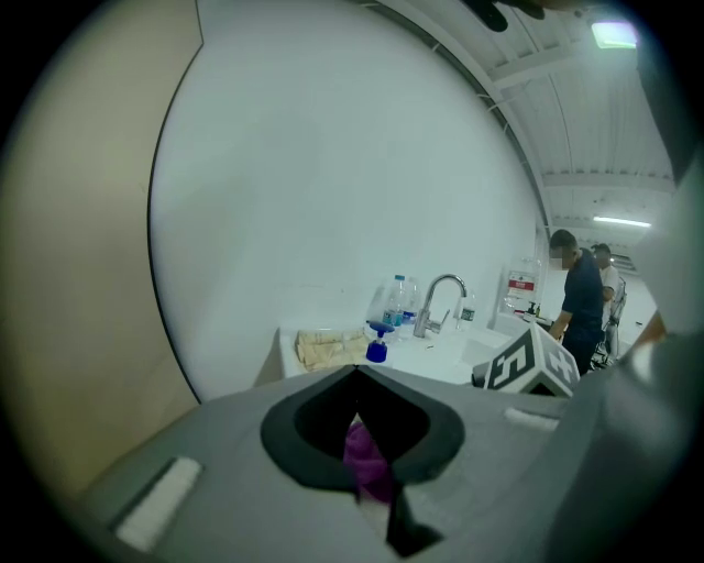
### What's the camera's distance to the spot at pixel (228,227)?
0.336 meters

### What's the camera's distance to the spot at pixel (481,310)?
1.048 meters

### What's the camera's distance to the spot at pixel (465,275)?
0.835 meters

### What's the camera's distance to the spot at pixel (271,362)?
0.440 meters

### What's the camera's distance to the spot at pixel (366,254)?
0.523 meters

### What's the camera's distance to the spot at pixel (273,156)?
0.346 meters

